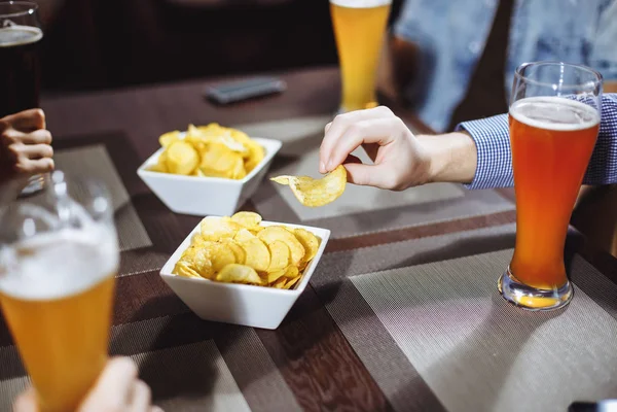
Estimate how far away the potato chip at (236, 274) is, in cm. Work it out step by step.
Opposite edges: (215, 277), (261, 280)
Actual size ~ 5.7 cm
Size in pixels = sqrt((261 - 215)**2 + (280 - 277)**2) = 46 px
Focal length ~ 670 px
Depth = focal length * actual size / size in pixels = 670 * 5.7 / 46 = 83.0 cm
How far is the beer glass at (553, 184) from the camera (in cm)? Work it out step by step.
Opposite edges: (556, 63), (544, 309)
Actual size ~ 32.3 cm
Size in pixels = sqrt((556 - 544)**2 + (309 - 63)**2) = 246 px
Depth = focal length * actual size / size in pixels = 670 * 32.3 / 246 = 88.0 cm
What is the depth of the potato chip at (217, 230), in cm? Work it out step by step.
Opposite edges: (200, 225), (241, 227)
Actual size ~ 5.8 cm
Size in pixels = sqrt((241 - 200)**2 + (227 - 225)**2) = 41 px
Depth = focal length * actual size / size in pixels = 670 * 5.8 / 41 = 94.8 cm
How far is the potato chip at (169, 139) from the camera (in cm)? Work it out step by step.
Opposite edges: (159, 144), (180, 131)
Actual size ~ 4.3 cm
Size in pixels = sqrt((180 - 159)**2 + (144 - 131)**2) = 25 px
Depth = focal length * actual size / size in pixels = 670 * 4.3 / 25 = 115.2 cm
